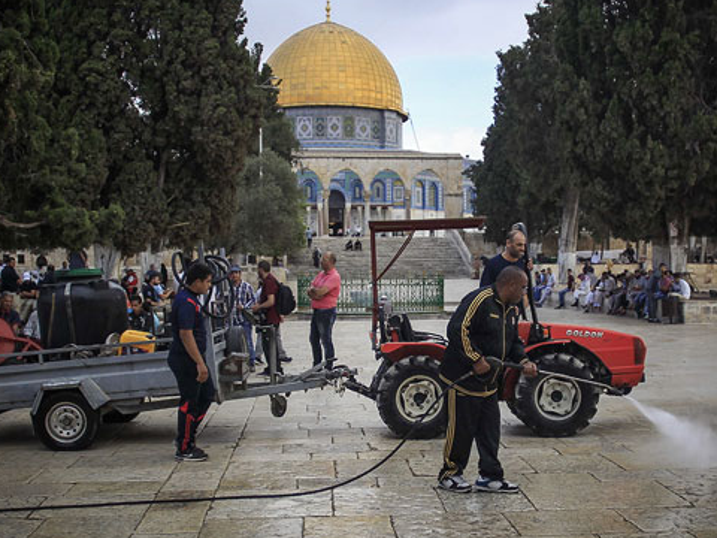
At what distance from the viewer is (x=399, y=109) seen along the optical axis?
70214 millimetres

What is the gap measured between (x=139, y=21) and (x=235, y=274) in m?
11.5

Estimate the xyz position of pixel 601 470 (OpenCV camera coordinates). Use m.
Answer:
(1.65, 1.37, 6.16)

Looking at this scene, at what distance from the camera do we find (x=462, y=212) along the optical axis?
68316 millimetres

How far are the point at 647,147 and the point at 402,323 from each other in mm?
14769

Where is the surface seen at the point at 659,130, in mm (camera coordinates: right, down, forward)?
(7056, -3238, 20875)

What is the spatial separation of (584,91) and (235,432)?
53.7 feet

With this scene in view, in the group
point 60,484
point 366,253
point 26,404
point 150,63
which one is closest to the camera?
point 60,484

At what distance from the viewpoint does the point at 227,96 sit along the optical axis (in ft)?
67.4

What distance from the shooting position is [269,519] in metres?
5.06

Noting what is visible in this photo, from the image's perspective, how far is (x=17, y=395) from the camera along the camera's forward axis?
722 cm

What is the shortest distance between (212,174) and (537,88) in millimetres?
11887

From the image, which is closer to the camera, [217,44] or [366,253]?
[217,44]

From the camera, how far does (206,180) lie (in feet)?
70.2

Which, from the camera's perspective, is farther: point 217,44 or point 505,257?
point 217,44

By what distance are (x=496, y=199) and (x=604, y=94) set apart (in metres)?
16.9

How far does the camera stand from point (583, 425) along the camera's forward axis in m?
7.34

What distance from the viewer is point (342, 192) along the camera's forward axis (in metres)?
65.5

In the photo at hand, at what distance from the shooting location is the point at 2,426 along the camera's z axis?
8357 mm

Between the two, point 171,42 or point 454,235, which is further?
point 454,235

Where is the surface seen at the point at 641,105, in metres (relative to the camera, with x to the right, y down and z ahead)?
(6.69, -3.87, 21.05)

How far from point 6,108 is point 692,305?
44.4 ft

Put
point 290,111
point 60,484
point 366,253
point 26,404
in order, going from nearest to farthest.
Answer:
point 60,484
point 26,404
point 366,253
point 290,111
